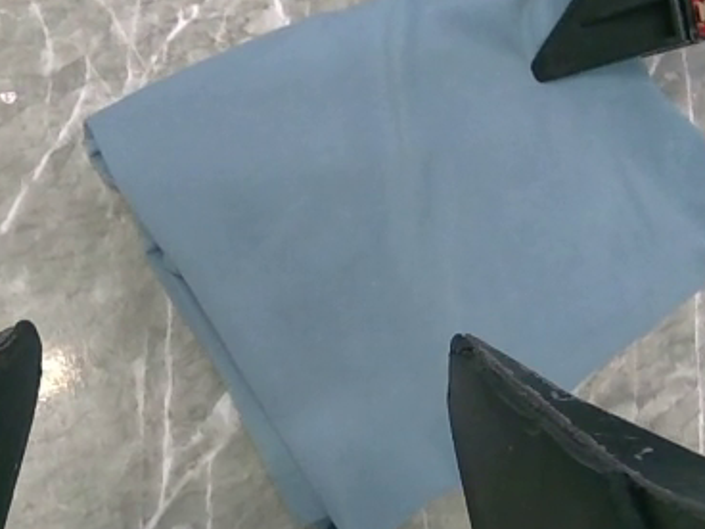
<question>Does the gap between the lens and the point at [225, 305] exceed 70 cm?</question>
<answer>No</answer>
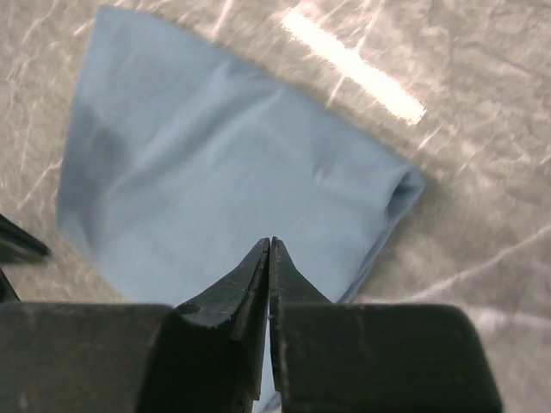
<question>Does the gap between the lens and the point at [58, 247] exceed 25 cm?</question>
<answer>Yes</answer>
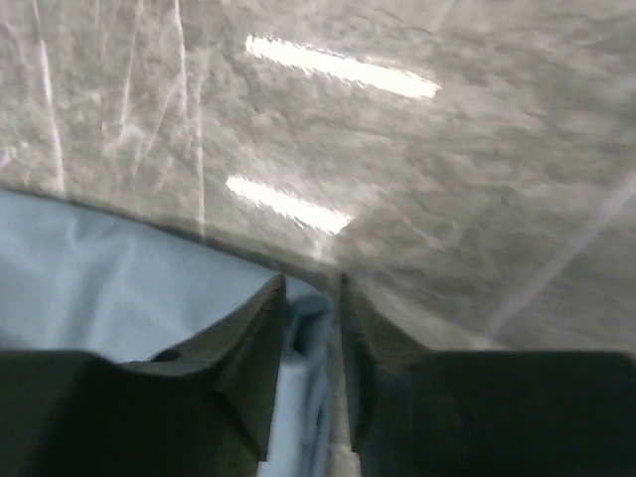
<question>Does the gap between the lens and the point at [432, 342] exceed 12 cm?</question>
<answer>Yes</answer>
